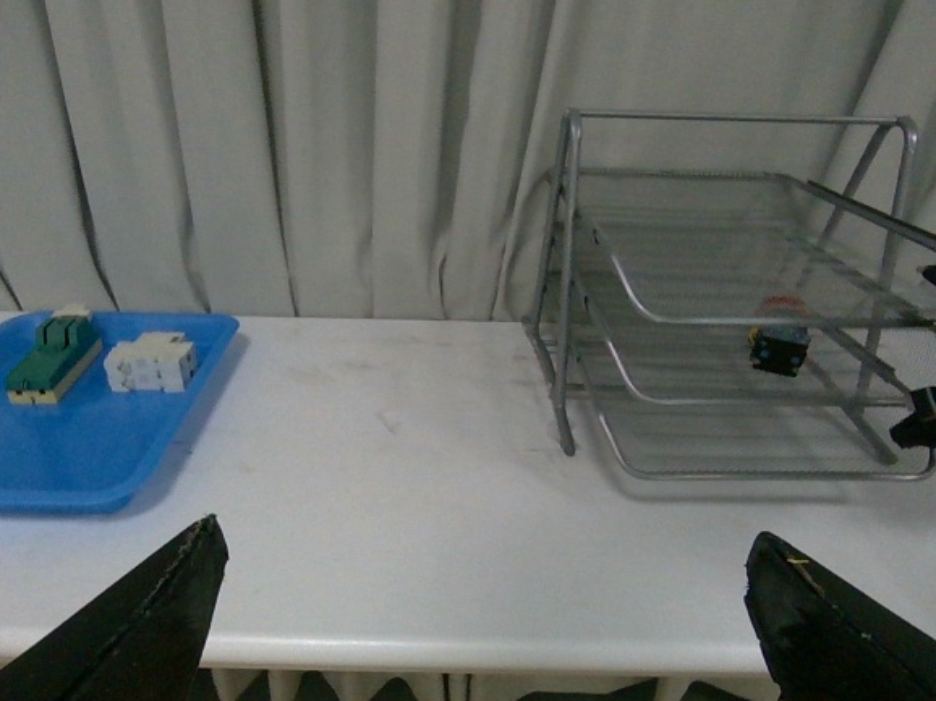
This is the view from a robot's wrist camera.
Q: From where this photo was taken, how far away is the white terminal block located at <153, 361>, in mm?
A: About 616 mm
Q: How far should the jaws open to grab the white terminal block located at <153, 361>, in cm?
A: About 8.5 cm
